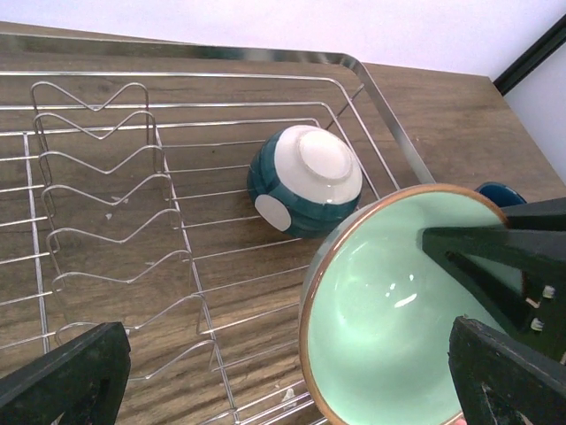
**The plate prongs never gets reached by a sideways scan starting at the image centre if the scan goes which way, left or right?**
Right

**Suppose the lens faces north horizontally: is the plate prongs more to the east or west of the image centre?**
West

